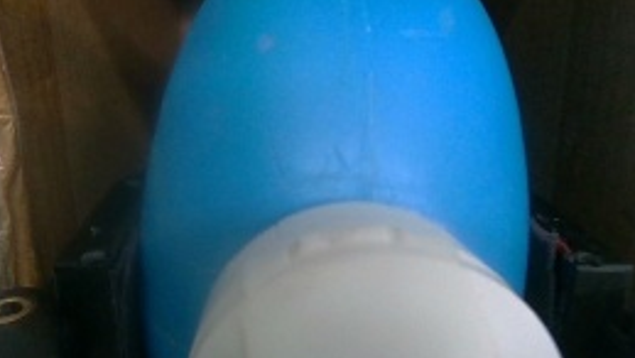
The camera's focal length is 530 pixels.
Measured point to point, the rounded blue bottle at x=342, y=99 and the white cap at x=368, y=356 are 3.3 cm apart.
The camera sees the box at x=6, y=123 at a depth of 6.9 cm.
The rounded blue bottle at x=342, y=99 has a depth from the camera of 6.9 cm.
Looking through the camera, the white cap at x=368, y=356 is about 5.1 cm away.
